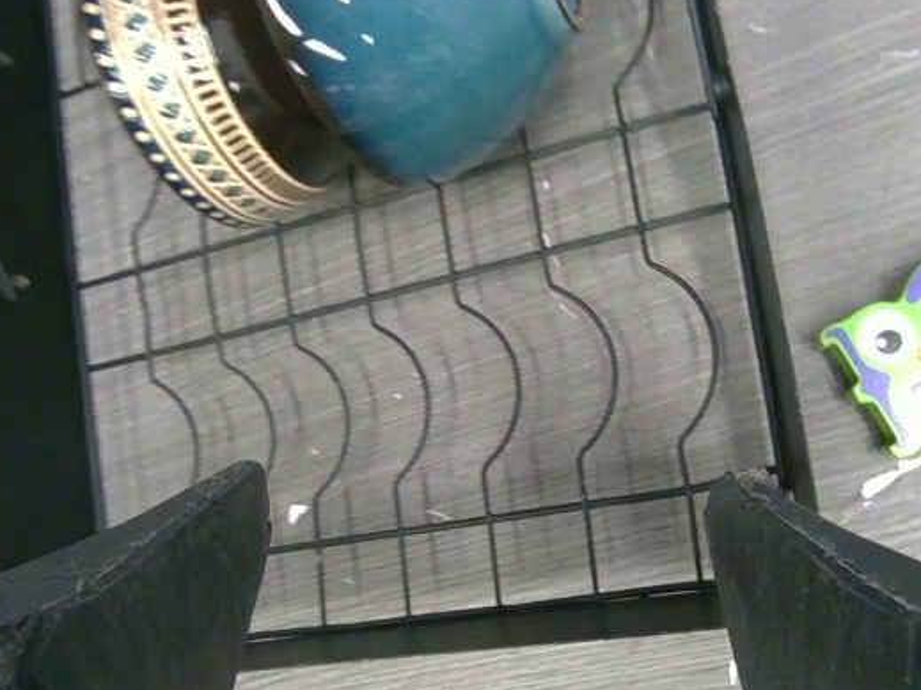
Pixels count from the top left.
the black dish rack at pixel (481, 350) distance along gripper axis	0.13 m
